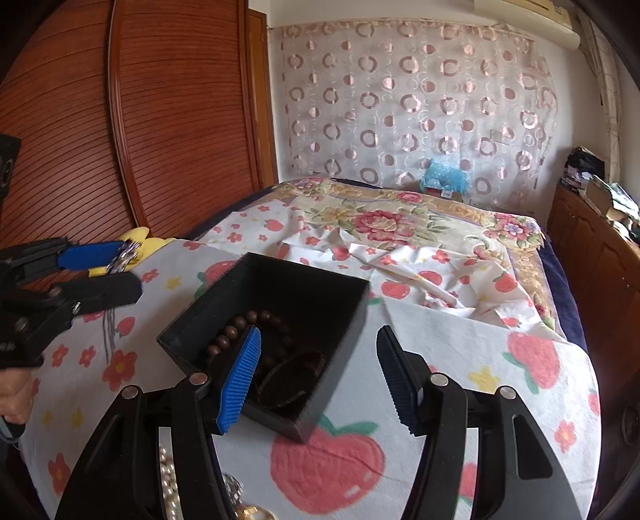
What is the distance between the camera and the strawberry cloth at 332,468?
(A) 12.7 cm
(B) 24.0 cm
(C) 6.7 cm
A
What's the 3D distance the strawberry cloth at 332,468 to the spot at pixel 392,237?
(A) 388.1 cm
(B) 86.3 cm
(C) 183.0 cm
B
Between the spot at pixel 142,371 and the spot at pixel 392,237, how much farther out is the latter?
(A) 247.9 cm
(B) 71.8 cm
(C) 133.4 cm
B
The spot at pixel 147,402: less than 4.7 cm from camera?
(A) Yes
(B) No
B
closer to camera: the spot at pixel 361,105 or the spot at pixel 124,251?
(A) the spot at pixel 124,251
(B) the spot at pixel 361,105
A
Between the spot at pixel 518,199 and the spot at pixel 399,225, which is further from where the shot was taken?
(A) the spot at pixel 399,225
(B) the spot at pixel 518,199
B
